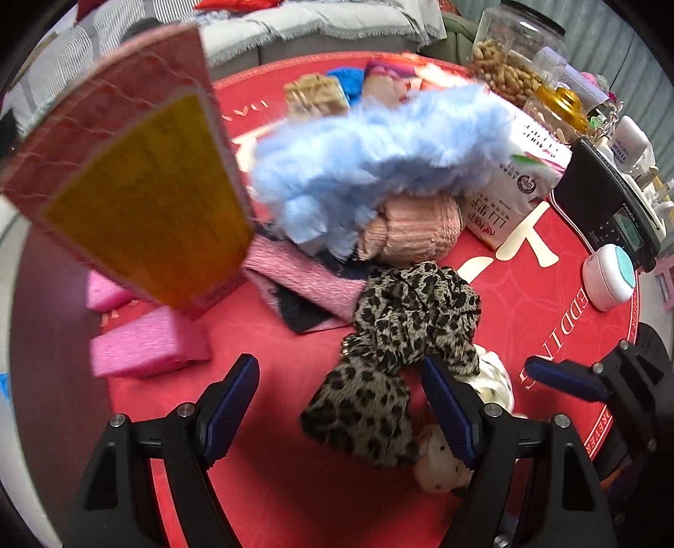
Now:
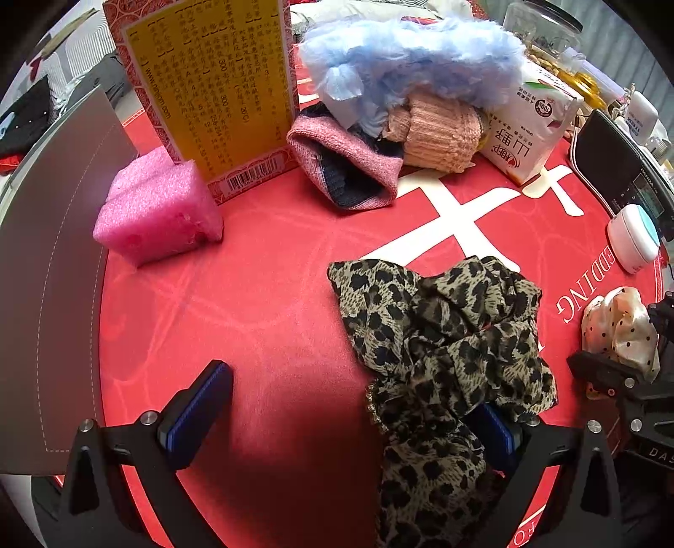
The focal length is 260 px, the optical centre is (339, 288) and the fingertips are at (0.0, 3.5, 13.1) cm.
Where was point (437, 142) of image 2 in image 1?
[415, 249]
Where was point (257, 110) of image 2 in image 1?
[214, 239]
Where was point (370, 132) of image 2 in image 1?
[338, 255]
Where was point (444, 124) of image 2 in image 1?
[423, 231]
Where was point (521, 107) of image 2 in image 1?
[502, 181]
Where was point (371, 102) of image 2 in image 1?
[339, 226]
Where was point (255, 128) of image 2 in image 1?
[217, 253]
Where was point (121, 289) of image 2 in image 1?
[128, 399]
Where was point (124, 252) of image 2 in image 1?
[124, 376]
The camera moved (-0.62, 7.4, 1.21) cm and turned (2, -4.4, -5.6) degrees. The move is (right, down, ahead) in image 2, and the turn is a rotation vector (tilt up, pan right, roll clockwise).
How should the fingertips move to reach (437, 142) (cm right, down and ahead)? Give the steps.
Match in image 1: (415, 249)
Lens distortion: too large to triangulate
Depth ≈ 13.1 cm
Right of the camera ≈ 5.9 cm
Down from the camera ≈ -8.8 cm
From the fingertips = (right, down, depth) - fingertips = (5.9, -8.8, 13.1) - (0.0, 3.5, 13.1) = (5.9, -12.3, 0.0) cm
Between the fingers? no
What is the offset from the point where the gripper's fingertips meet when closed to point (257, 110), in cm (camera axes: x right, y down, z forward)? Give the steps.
Match in image 1: (214, 239)
Lens distortion: too large to triangulate
Depth ≈ 11.7 cm
Right of the camera ≈ -4.7 cm
Down from the camera ≈ -10.1 cm
From the fingertips = (right, down, depth) - fingertips = (-4.7, -10.1, 11.7) - (0.0, 3.5, 13.1) = (-4.7, -13.6, -1.4) cm
Between the fingers? no
